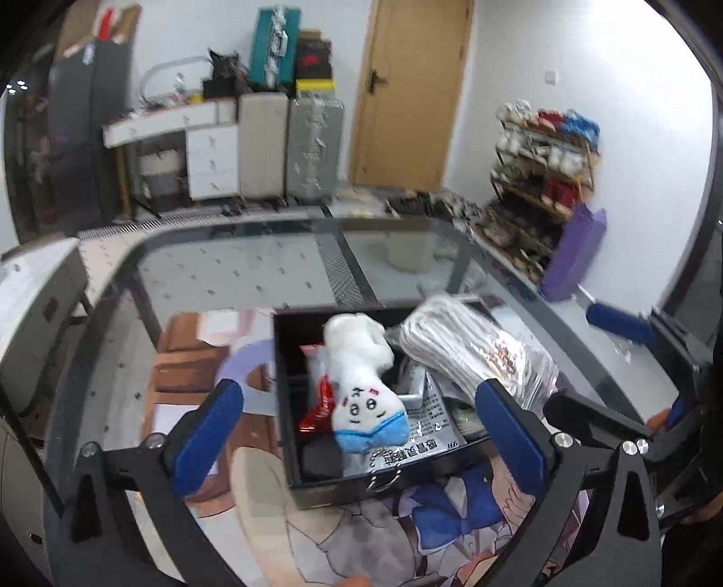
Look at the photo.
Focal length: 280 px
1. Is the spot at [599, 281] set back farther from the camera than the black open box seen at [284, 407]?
Yes.
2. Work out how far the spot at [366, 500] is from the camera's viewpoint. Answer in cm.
15.4 cm.
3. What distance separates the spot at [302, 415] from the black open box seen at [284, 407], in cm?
6.4 cm.
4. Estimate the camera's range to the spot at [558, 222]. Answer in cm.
130.1 cm.
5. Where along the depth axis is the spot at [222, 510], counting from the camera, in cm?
12.8 cm.
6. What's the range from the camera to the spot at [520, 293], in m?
0.424 m.
